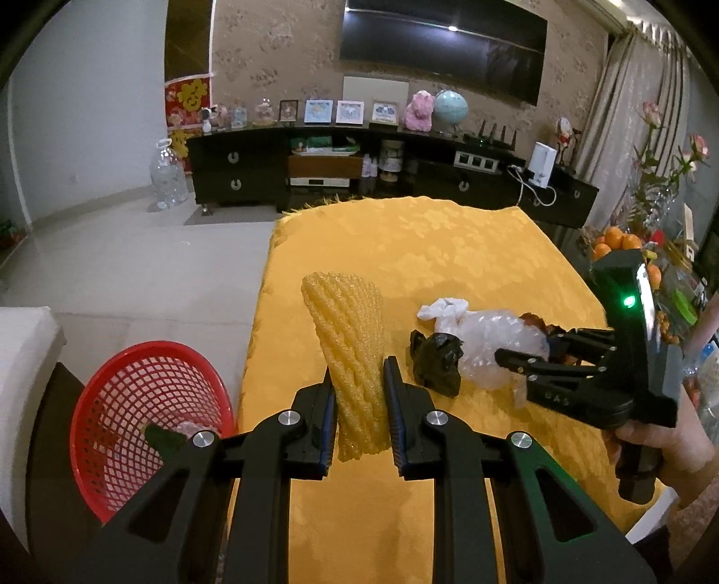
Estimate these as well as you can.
How far off is the point at (384, 436) from whoever took this picture?
~3.7 in

Give a pixel on the yellow-clothed table, and its distance along the optical axis in inches.
(450, 243), 17.6 in

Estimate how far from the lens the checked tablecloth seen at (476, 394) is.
I can't answer that: there isn't a checked tablecloth in the photo.

Distance of the point at (544, 351) from the lens?
~8.3 in

Calculate the distance from the dark TV cabinet seen at (234, 171) to the point at (381, 77).
~37.7 in

